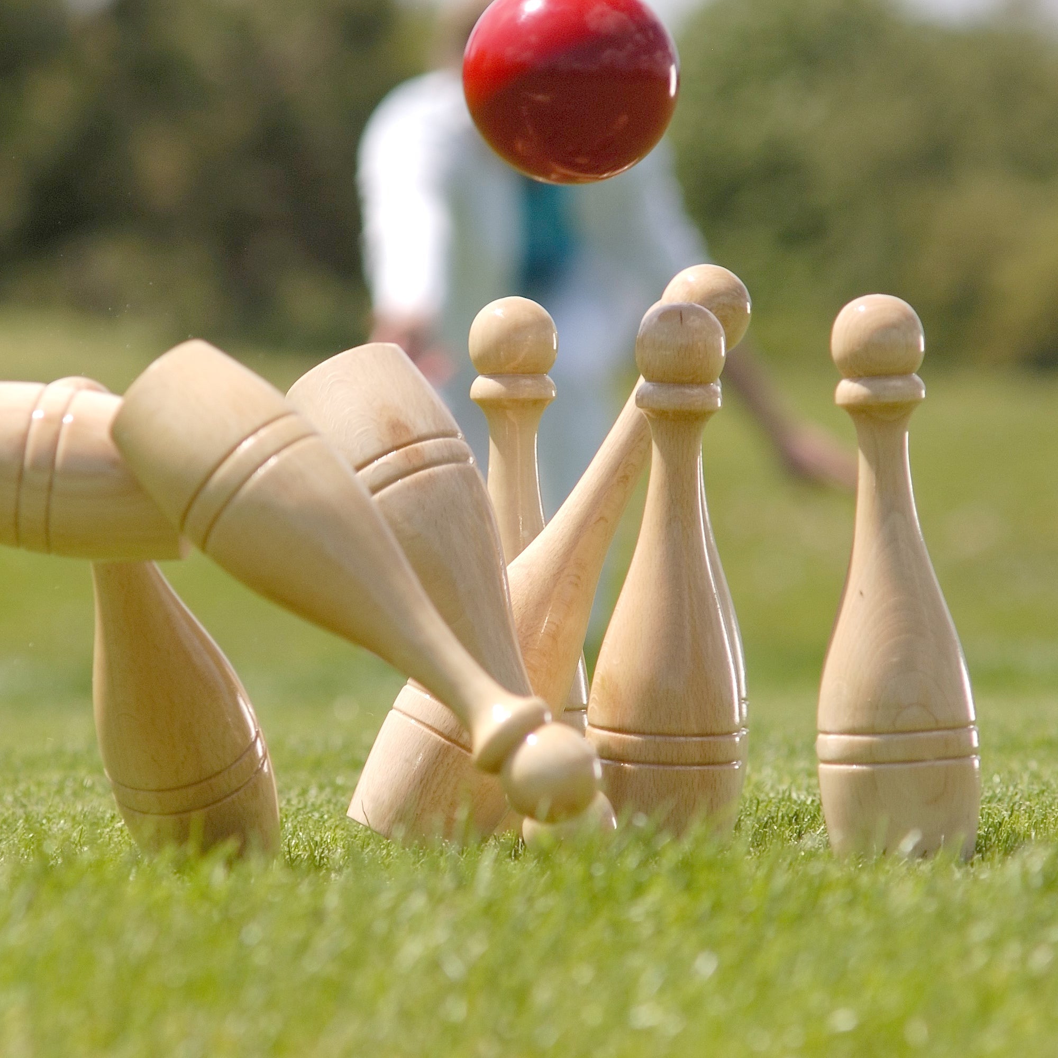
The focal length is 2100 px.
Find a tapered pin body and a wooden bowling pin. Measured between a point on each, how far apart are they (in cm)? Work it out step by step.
Tapered pin body: at (673, 607), depth ~ 95.0 cm
Wooden bowling pin: at (892, 624), depth ~ 93.7 cm
Offset across the image ~ 9.7 cm
Depth offset = 95.0 - 93.7 = 1.3 cm
Straight-line distance = sqrt(offset across the image**2 + depth offset**2) = sqrt(9.7**2 + 1.3**2) = 9.8 cm
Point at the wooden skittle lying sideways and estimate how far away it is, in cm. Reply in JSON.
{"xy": [324, 553], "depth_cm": 80.9}
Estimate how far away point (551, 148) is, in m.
1.01
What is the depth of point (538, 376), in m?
1.03
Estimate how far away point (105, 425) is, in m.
0.84
